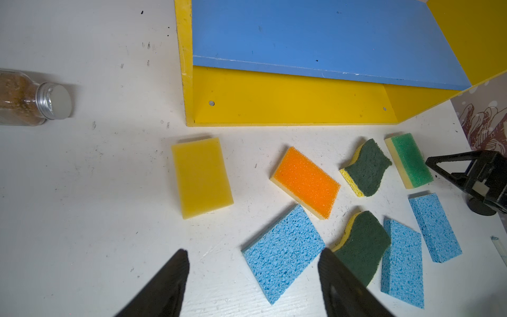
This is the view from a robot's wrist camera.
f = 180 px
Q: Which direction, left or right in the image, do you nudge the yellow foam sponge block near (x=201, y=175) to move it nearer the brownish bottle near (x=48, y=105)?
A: Left
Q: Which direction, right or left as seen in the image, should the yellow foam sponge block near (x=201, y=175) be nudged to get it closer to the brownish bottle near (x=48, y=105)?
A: Left
